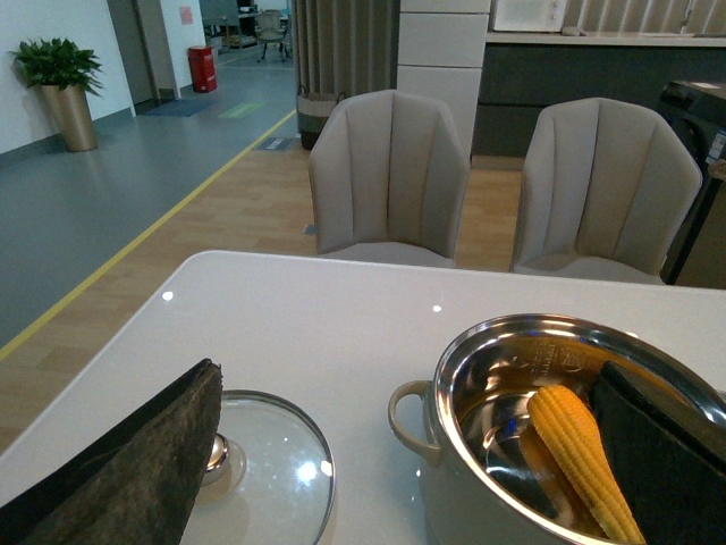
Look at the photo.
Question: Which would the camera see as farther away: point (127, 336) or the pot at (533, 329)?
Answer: point (127, 336)

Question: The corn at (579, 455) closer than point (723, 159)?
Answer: yes

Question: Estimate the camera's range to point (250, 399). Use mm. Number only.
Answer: 543

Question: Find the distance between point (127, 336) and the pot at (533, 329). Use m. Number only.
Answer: 0.556

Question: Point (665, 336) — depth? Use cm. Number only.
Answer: 66.5

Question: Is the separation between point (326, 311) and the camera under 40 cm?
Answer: no

